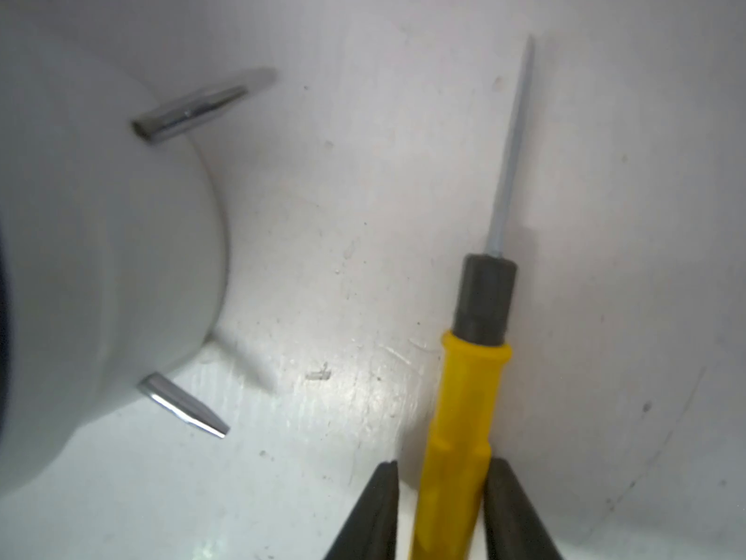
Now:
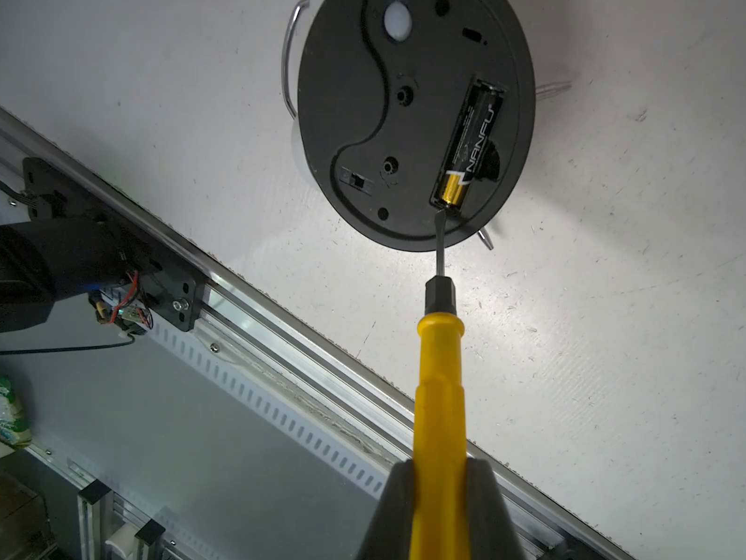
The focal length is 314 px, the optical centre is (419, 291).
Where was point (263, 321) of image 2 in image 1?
out of view
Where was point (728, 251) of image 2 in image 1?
[582, 543]
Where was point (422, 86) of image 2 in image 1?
out of view
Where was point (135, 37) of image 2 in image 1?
out of view
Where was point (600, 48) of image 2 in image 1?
[238, 293]
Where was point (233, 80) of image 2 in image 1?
out of view
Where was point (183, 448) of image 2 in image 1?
out of view
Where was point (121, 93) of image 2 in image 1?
out of view
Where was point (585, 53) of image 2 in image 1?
[223, 303]
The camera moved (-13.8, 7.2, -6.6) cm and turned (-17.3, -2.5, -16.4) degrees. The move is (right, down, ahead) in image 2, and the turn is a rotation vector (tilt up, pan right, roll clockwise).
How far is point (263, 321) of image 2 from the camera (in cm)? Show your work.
Match in image 1: out of view, so can't triangulate
Estimated depth ≈ 28.8 cm
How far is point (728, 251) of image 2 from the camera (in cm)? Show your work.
Match in image 1: (582, 543)
Lens distortion: small, but non-square pixels can throw off triangulation
Estimated depth ≈ 17.6 cm
